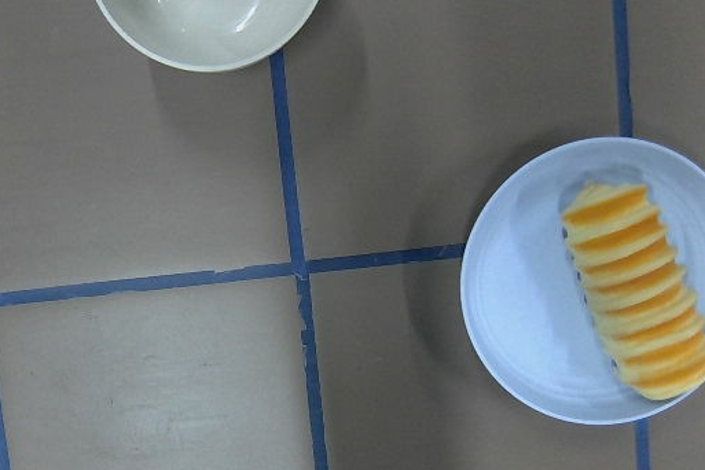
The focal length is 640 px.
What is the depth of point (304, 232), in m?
0.465
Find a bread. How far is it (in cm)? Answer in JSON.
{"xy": [636, 292], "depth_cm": 42.4}
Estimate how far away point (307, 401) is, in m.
0.477
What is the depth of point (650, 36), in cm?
44.8
